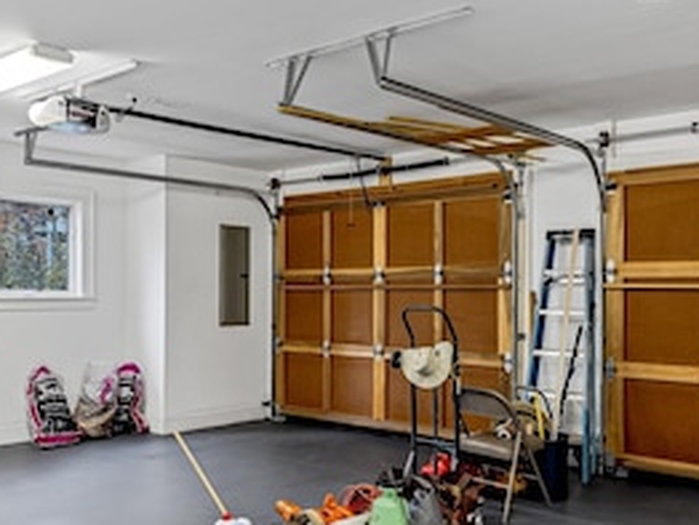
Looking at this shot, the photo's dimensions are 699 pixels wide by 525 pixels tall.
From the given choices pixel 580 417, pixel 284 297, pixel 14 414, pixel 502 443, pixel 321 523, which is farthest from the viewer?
pixel 284 297

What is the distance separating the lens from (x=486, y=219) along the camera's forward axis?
6.65 m

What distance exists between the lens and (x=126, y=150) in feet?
24.2

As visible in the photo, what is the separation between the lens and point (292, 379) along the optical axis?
8257mm

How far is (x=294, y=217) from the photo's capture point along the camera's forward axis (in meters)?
8.30

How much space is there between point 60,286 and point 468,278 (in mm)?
3837

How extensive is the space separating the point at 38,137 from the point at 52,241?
1.02m

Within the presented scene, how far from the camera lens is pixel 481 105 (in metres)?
5.44

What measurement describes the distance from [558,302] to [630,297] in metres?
0.60

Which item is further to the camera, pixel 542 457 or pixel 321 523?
pixel 542 457

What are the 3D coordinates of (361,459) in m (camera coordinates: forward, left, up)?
(6.27, -0.11, -1.62)

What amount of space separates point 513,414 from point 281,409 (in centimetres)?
410

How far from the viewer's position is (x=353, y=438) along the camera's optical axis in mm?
7215

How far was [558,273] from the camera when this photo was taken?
6099mm

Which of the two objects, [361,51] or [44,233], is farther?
[44,233]

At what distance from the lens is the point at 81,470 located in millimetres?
5811

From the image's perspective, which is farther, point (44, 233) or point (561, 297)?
point (44, 233)

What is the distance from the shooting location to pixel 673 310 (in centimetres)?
543

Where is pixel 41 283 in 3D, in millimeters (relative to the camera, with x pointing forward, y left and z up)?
(7329, 2823, -212)

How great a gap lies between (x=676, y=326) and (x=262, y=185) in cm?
461

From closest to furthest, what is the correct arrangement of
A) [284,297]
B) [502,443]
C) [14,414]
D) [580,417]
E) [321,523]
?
1. [321,523]
2. [502,443]
3. [580,417]
4. [14,414]
5. [284,297]

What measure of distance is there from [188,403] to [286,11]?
4806 millimetres

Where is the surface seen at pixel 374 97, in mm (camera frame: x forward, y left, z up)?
(5239, -185, 1098)
